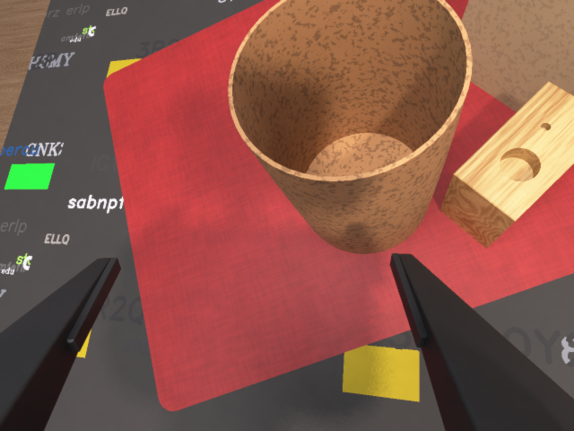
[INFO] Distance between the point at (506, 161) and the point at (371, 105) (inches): 3.2
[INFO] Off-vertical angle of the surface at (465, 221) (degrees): 0
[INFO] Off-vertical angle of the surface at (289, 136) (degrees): 1
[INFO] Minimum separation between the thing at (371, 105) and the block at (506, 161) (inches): 0.2
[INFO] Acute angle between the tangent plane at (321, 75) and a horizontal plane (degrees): 89
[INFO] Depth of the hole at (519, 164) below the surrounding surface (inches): 0.4
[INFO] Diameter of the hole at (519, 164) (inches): 0.7
